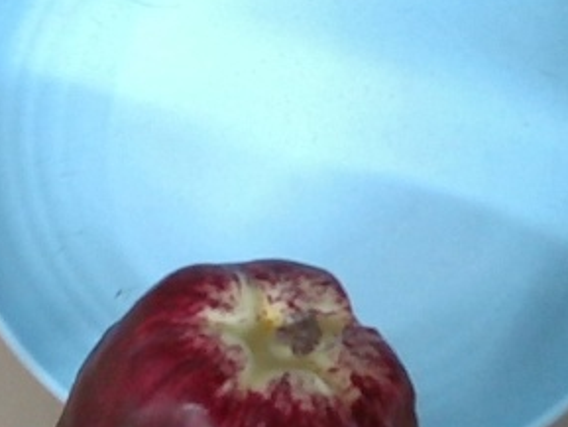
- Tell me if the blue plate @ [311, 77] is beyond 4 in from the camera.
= Yes.
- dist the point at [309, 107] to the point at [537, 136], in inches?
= 2.5
